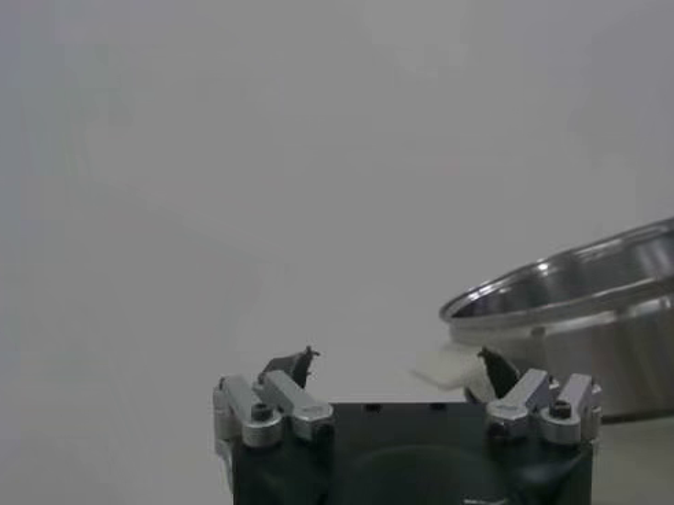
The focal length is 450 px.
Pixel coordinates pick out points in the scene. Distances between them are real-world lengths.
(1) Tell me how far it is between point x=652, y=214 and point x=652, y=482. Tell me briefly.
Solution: The distance separating point x=652, y=214 and point x=652, y=482 is roughly 66 centimetres.
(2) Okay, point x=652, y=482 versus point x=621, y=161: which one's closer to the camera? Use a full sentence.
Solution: Checking point x=652, y=482 against point x=621, y=161, the one with less depth is point x=652, y=482.
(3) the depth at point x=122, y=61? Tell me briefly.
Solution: Looking through the camera, point x=122, y=61 is about 62 centimetres away.
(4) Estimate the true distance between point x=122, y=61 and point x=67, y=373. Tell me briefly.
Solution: Going straight from point x=122, y=61 to point x=67, y=373 covers 41 centimetres.
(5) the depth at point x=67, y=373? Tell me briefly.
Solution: In camera coordinates, point x=67, y=373 has a depth of 59 centimetres.
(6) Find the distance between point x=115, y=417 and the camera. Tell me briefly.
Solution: The camera is separated from point x=115, y=417 by 60 centimetres.
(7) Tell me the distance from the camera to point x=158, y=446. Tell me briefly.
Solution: The camera is separated from point x=158, y=446 by 61 centimetres.
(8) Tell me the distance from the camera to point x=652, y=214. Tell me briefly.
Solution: The distance from the camera to point x=652, y=214 is 74 centimetres.
